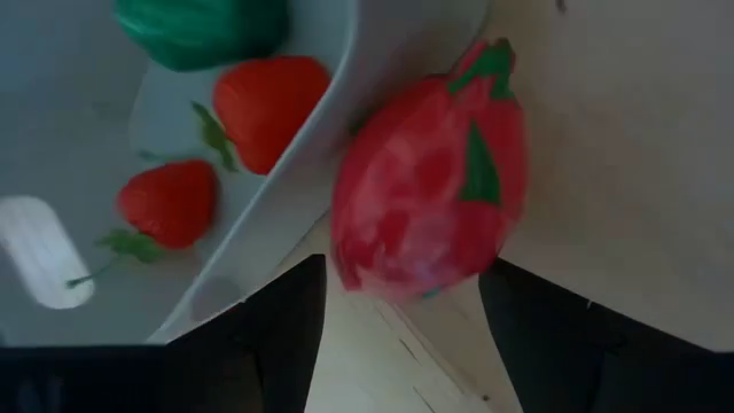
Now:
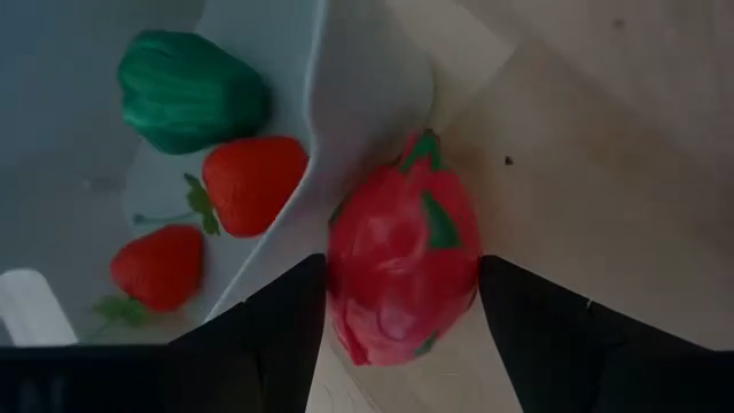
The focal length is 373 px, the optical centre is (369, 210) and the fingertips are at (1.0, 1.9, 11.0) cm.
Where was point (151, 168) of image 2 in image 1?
[154, 95]
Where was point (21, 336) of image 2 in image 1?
[28, 263]
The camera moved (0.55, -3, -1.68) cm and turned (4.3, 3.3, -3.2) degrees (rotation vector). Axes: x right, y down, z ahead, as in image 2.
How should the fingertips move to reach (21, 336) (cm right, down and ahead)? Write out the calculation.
Same point in image 1: (28, 263)
Lens distortion: small
Corrected for the turn = (28, 263) rotated by (-4.3, -3.3, 3.2) degrees = (-22, 275)
Disparity in y = 275 - 336 = -61 px
Pixels from centre = 275 - 210 = 65 px
Depth = (focal length * move down - pixels from centre * move ahead) / disparity = (373 * (-3) - 65 * (-1.68)) / (-61) = (-1119 - (-109.2)) / (-61) = -1009.8 / (-61) = 16.6 cm
Right of the camera: about -15.7 cm
Down from the camera: about 5.7 cm
From the fingertips = (right, down, depth) - fingertips = (-15.7, 5.7, 16.6) - (1.0, 1.9, 11.0) = (-16.7, 3.8, 5.6) cm
Is that point where the fingertips would close? no
